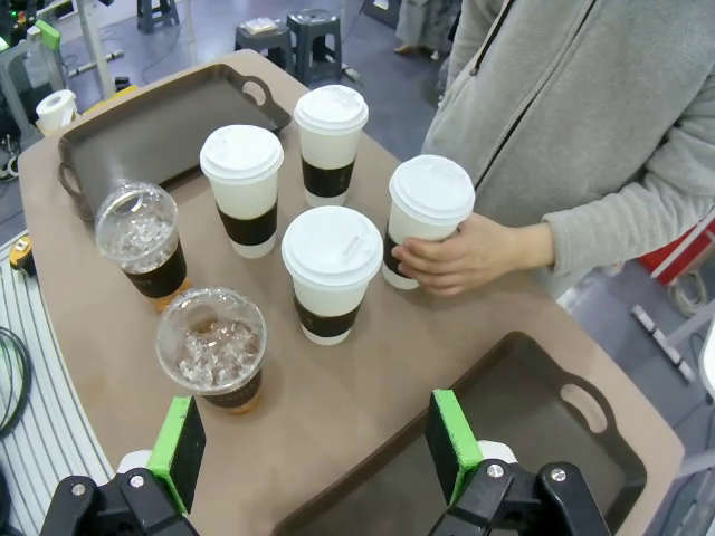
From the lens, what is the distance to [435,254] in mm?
423

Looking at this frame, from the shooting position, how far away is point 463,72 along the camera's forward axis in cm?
56.3

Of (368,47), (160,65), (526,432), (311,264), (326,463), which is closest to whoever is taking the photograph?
(311,264)

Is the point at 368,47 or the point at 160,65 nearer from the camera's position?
the point at 160,65

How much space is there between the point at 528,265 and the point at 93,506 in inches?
19.18

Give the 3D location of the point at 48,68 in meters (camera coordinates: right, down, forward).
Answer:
(-1.792, -1.214, 1.604)

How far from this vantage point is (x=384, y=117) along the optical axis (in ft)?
7.318

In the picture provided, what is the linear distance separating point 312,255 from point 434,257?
0.488 ft

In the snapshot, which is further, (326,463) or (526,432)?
(526,432)

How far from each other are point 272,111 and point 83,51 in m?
3.279

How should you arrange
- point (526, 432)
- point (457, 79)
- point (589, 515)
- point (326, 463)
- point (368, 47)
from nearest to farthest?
point (589, 515), point (326, 463), point (526, 432), point (457, 79), point (368, 47)

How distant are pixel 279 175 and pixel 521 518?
23.43 inches

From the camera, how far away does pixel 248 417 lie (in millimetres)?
416

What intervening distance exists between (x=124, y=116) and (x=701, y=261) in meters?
2.861

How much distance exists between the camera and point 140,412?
1.309ft

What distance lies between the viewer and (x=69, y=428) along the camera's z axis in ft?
1.608

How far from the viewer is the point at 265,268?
52.1cm

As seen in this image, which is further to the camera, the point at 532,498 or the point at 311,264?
the point at 311,264

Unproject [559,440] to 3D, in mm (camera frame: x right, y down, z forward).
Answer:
(249, 201, 430)

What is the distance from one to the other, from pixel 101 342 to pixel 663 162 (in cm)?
74.6

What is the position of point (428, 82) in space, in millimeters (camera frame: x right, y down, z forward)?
(485, -1350, 2534)

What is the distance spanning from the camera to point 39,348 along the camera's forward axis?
1.799 feet

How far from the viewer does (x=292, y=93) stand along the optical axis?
74.4cm
